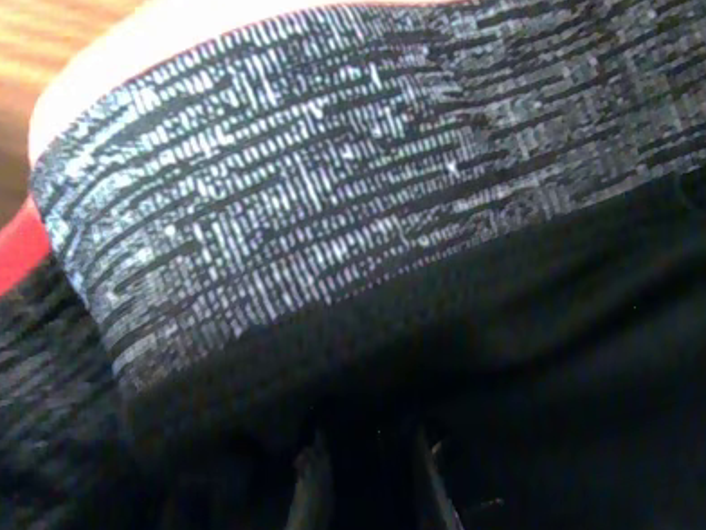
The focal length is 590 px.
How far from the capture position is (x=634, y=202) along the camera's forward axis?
109 millimetres

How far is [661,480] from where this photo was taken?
0.352ft

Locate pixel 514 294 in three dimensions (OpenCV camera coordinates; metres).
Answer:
(0.029, 0.005, 0.106)

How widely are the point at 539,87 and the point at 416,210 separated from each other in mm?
33

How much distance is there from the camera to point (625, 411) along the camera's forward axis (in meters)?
0.107

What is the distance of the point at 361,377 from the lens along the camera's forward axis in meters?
0.102

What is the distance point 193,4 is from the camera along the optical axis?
0.099m

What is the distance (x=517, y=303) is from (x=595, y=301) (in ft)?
0.050

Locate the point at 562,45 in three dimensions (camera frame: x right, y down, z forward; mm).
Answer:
(39, -41, 107)

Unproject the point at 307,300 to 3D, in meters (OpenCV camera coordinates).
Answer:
(-0.008, 0.006, 0.099)

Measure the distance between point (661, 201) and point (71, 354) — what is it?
116mm

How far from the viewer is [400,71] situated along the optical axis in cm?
10.1

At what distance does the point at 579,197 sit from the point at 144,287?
0.079 metres

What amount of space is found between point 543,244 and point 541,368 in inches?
0.90

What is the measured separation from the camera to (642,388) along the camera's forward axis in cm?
10.7

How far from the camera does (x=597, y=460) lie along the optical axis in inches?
4.22

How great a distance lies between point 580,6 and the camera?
0.350 feet
